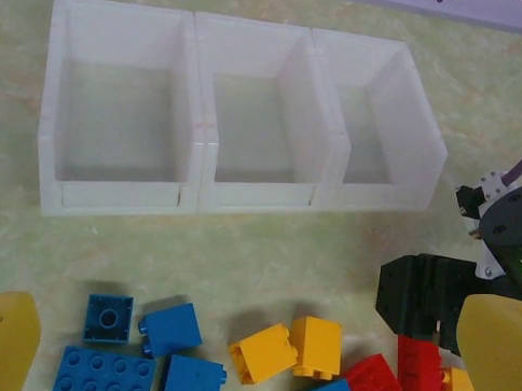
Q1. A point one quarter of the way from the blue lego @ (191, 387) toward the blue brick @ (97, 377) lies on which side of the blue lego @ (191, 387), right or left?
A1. left

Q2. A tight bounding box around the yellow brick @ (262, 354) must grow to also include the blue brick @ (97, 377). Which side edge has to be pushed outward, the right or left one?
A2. left

